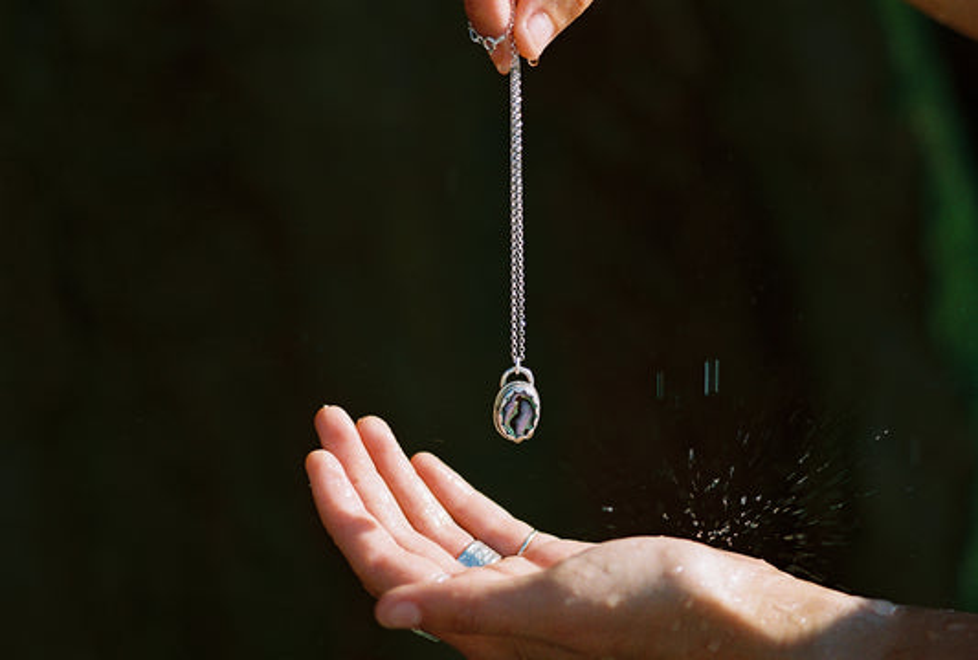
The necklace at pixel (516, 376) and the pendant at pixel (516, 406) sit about 0.02 m from each other.
